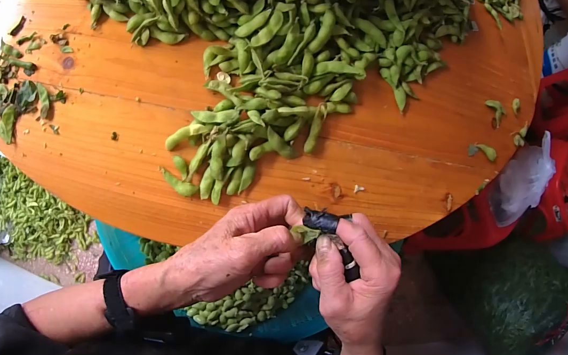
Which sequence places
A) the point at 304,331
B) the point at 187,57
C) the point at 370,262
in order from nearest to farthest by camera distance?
the point at 370,262 < the point at 187,57 < the point at 304,331

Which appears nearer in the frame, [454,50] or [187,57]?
[187,57]

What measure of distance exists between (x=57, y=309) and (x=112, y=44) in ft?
0.964

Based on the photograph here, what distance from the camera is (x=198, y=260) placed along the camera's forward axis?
24.8cm

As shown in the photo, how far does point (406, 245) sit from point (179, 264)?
1.071 metres

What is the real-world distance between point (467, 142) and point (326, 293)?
0.943ft

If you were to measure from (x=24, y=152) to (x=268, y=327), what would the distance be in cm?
37.1

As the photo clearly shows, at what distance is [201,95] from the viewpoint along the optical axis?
324 millimetres

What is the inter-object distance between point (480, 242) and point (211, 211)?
0.828 meters

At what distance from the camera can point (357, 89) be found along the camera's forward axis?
1.160ft

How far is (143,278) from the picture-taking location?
10.00 inches

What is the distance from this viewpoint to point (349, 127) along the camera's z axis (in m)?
0.357

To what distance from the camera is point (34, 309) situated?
241 millimetres

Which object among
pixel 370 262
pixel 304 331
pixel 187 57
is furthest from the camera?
pixel 304 331

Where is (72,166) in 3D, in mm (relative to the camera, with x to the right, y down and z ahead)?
(-216, -5, 288)

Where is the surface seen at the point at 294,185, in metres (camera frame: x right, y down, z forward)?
(0.011, 0.008, 0.339)

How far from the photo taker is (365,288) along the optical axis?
9.94 inches

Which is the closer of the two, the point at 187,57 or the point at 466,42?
the point at 187,57

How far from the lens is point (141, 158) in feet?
1.002

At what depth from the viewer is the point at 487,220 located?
2.540 feet

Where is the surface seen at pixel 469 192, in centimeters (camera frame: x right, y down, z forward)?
(25.0, 3.0, 39.0)

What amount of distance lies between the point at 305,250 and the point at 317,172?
0.298 feet

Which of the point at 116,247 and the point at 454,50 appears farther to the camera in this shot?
the point at 454,50
